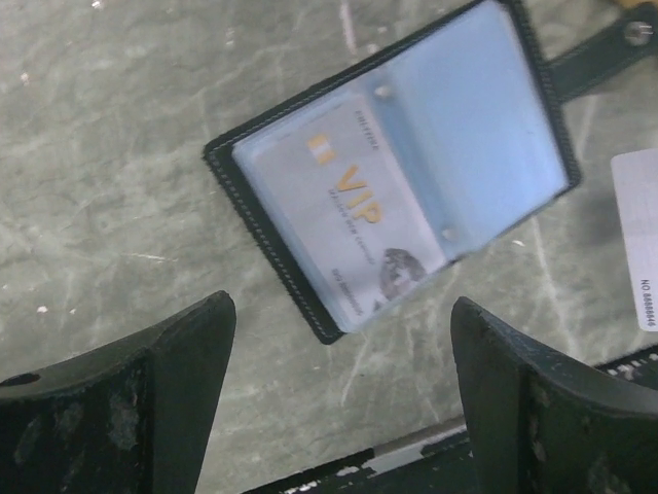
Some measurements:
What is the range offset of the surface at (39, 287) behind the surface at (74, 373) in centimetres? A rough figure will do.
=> 10 centimetres.
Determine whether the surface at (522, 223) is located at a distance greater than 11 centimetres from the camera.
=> Yes.
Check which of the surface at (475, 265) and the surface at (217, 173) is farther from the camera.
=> The surface at (475, 265).
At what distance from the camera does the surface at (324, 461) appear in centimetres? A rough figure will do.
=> 23 centimetres.
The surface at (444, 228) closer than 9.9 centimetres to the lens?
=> No.
